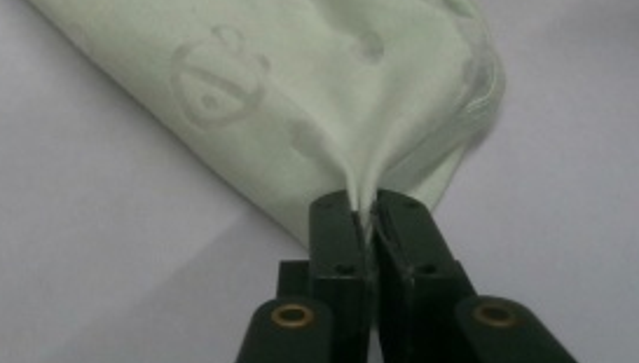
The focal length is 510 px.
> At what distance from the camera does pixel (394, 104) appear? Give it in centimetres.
~10.1 cm
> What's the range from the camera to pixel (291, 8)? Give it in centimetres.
~11.7 cm
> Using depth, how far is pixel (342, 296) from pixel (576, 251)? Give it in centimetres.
~8.0 cm
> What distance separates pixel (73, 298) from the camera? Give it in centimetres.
~10.3 cm
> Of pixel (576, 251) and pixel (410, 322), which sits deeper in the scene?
pixel (576, 251)
